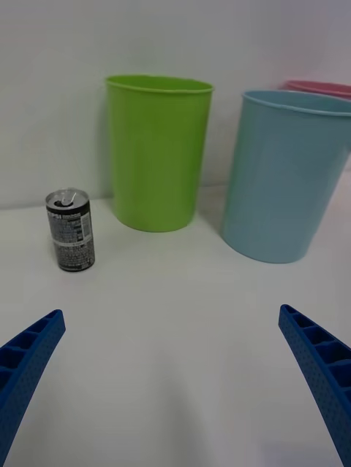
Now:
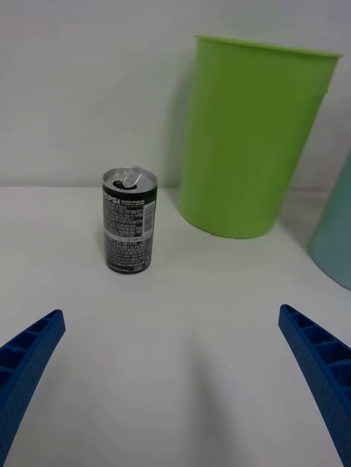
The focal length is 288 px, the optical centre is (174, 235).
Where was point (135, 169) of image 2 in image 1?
[70, 190]
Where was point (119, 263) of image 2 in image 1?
[69, 264]
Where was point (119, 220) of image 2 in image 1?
[63, 230]
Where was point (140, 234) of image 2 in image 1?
[81, 239]
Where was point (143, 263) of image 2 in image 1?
[88, 261]
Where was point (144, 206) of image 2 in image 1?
[81, 217]
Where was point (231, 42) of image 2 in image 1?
[129, 87]
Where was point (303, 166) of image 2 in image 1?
[213, 165]
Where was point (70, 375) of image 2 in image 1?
hidden
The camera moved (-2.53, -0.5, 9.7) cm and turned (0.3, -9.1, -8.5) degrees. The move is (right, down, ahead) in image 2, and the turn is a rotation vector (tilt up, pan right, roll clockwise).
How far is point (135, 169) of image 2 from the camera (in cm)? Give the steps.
In image 1: (70, 190)
Lens distortion: small
Corrected for the turn = (70, 190) rotated by (-0.3, 9.1, 8.5) degrees = (126, 182)
Disparity in y = 182 − 169 = 13 px
Pixels from centre = 182 − 235 = -53 px
Depth = (focal length × move down − pixels from centre × move ahead) ÷ disparity = (288 × (-0.5) − (-53) × 9.7) ÷ 13 = (-144 − (-514.1)) ÷ 13 = 370.1 ÷ 13 = 28.5 cm
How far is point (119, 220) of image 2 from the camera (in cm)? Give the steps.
In image 1: (63, 230)
Lens distortion: small
Corrected for the turn = (63, 230) rotated by (-0.3, 9.1, 8.5) degrees = (114, 219)
Disparity in x = 114 − 119 = -5 px, too small to triangulate
Depth by eye ≈ 27.1 cm
